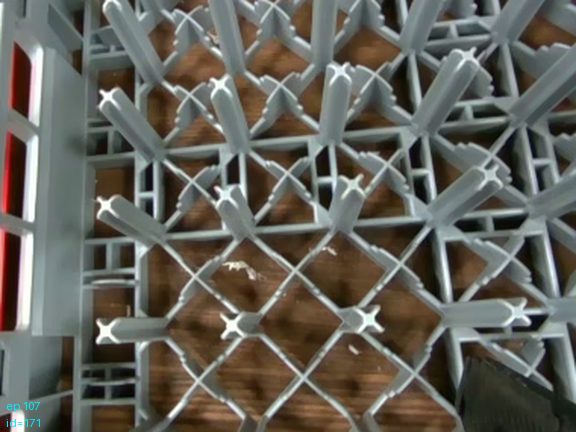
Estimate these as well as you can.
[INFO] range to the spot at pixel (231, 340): 10.9 inches
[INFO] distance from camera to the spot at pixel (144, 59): 10.8 inches
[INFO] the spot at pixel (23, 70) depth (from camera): 10.1 inches
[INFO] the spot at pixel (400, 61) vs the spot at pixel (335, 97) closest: the spot at pixel (335, 97)
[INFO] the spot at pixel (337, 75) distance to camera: 8.4 inches
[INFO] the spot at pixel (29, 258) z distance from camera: 9.0 inches
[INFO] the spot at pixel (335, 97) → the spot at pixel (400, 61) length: 3.6 inches
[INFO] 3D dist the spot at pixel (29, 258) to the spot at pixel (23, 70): 4.3 inches
